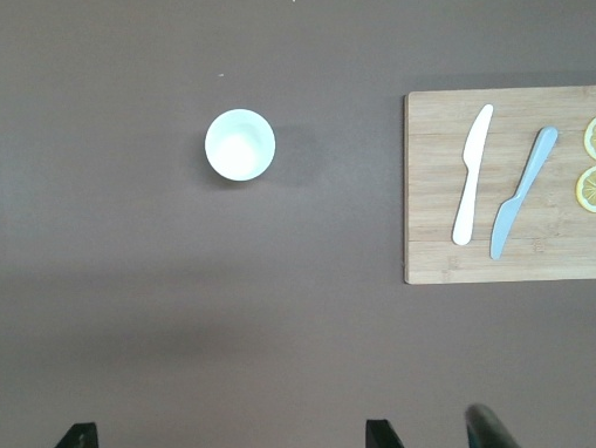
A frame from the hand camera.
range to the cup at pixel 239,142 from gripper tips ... 44 cm
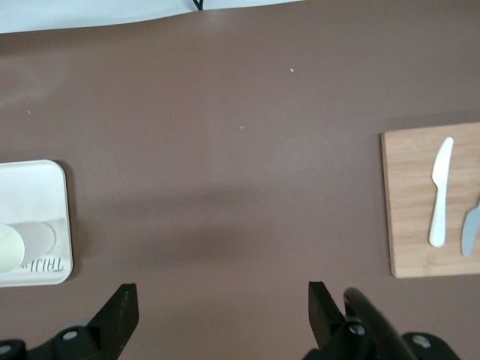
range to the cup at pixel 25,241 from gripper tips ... 43 cm
